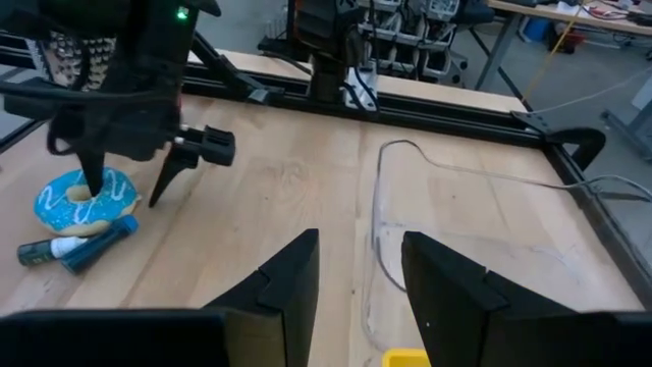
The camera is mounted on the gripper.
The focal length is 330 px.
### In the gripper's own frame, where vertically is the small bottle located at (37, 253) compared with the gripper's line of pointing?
Down 3.9 inches

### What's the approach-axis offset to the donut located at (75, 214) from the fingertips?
Approximately 6.9 inches

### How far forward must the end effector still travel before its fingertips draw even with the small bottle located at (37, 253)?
Approximately 5.8 inches

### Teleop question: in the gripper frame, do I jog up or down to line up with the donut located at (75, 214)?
Down

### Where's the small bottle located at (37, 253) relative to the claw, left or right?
Left

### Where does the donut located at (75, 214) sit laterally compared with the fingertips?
Left 9.6 inches

